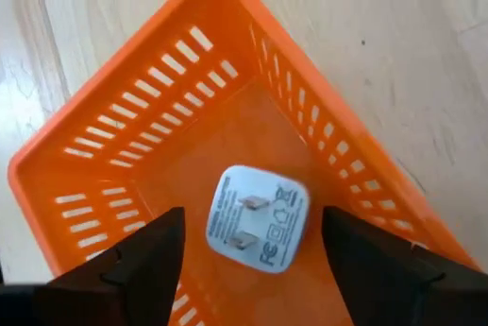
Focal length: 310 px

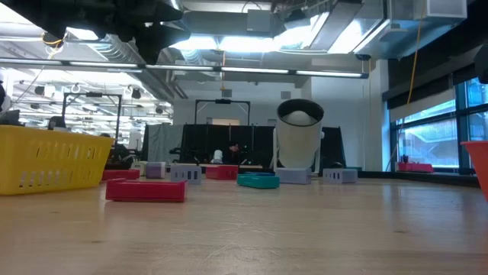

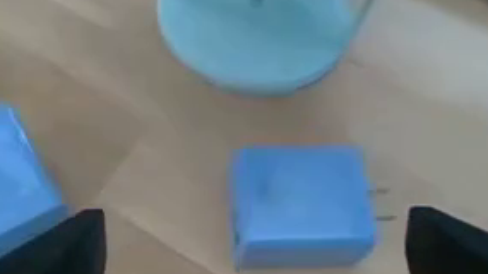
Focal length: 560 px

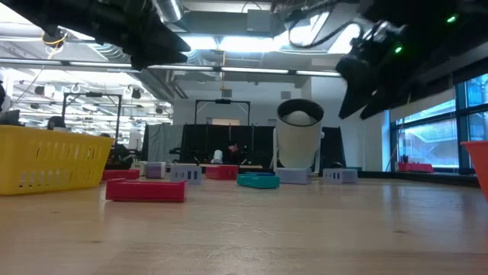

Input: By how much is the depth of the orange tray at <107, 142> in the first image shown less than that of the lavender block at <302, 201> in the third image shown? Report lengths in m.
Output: 0.088 m
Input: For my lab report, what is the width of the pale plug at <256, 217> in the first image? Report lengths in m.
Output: 0.032 m
